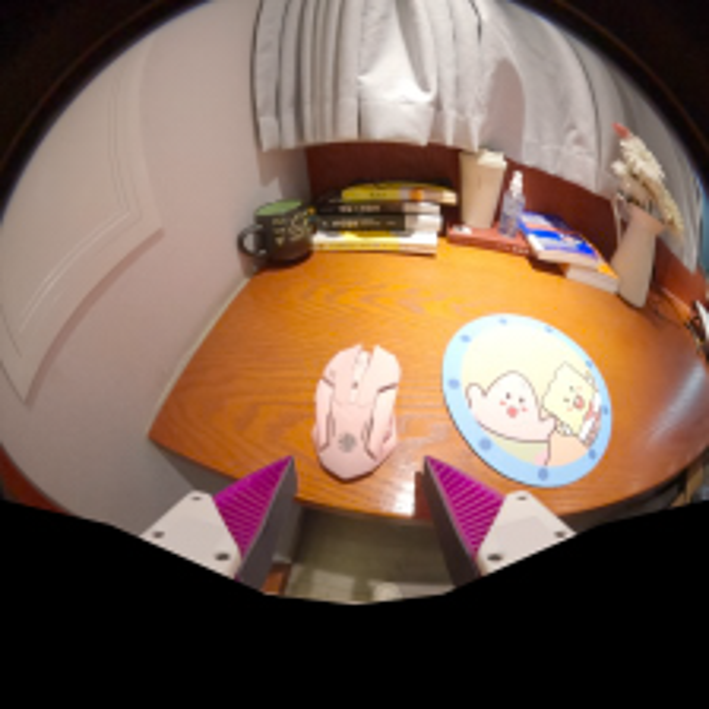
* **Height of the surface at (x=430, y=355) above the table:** 0 cm
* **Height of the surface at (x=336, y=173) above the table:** 10 cm
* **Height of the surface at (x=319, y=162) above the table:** 13 cm
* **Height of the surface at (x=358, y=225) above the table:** 4 cm
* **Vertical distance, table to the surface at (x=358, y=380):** 4 cm
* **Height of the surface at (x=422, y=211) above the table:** 6 cm
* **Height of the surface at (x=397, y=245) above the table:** 2 cm
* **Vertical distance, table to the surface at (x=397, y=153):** 15 cm
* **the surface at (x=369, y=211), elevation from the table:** 6 cm
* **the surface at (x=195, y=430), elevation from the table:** 0 cm
